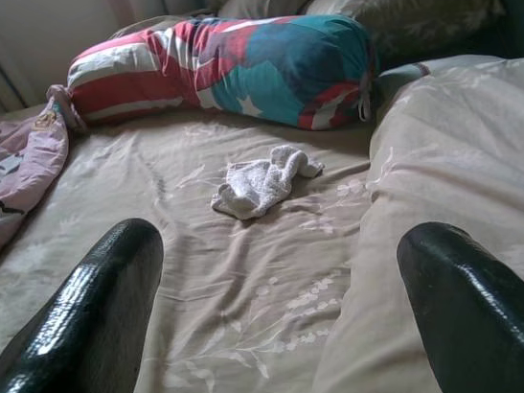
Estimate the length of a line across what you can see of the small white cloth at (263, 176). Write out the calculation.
True size ≈ 16.8 cm
Endpoints: (219, 210), (299, 150)
Size in the image = √((299 − 219)² + (210 − 150)²) = 100 px
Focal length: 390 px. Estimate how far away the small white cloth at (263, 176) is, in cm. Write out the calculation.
Depth = focal length × true size ÷ size in the image = 390 × 16.8 ÷ 100 = 65.5 cm
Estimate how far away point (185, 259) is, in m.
0.553
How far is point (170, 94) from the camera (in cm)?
93.3
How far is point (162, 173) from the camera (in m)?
0.776
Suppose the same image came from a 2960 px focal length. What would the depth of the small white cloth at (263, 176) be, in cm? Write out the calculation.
Depth = focal length × true size ÷ size in the image = 2960 × 16.8 ÷ 100 = 497.3 cm
